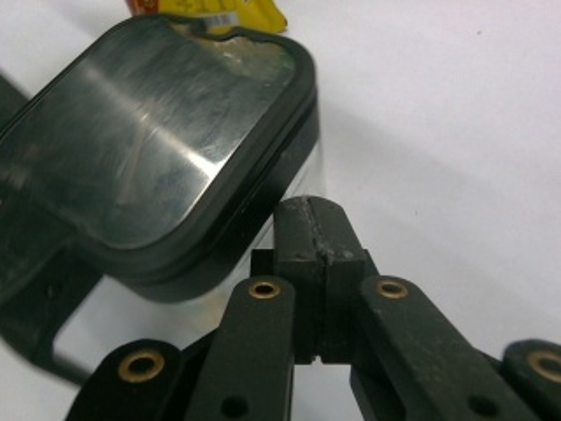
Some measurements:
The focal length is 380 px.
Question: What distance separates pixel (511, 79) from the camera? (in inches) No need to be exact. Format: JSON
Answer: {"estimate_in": 8}

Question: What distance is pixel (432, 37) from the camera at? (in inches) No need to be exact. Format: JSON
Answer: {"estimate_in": 9}

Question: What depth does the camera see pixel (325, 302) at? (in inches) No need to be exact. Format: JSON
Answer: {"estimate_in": 3}

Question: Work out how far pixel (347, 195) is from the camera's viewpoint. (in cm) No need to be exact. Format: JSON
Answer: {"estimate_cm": 18}

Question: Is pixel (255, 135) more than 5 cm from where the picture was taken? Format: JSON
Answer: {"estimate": true}

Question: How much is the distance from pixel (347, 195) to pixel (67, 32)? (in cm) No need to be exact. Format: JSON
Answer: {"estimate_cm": 27}

